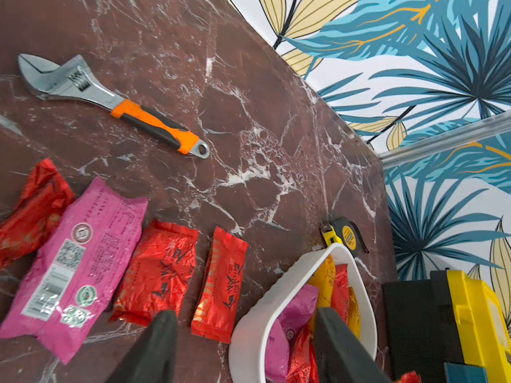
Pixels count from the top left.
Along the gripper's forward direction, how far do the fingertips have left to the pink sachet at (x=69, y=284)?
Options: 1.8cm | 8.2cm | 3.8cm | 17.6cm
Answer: 8.2cm
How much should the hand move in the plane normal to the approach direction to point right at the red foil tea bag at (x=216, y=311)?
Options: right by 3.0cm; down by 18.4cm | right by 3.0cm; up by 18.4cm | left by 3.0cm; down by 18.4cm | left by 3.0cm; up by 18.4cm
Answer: left by 3.0cm; down by 18.4cm
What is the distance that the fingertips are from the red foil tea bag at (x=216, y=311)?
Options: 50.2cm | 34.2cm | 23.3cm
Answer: 23.3cm
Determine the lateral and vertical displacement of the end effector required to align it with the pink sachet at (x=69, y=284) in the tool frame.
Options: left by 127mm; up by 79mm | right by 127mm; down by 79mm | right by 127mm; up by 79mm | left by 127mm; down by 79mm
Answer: left by 127mm; down by 79mm
